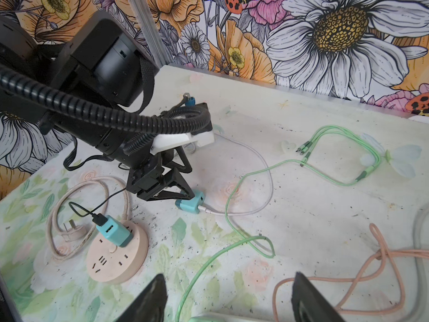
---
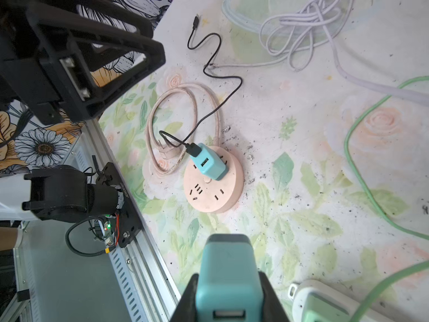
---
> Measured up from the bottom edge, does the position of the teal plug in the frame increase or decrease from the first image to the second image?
Increase
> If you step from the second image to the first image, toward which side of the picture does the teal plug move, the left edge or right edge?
Left edge
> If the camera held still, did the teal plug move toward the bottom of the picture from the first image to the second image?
No
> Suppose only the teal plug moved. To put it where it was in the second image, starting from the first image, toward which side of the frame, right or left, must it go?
Right
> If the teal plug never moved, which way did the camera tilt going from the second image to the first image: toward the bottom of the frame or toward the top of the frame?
Toward the top of the frame
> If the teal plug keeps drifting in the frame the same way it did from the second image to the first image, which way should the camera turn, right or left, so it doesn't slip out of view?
Left
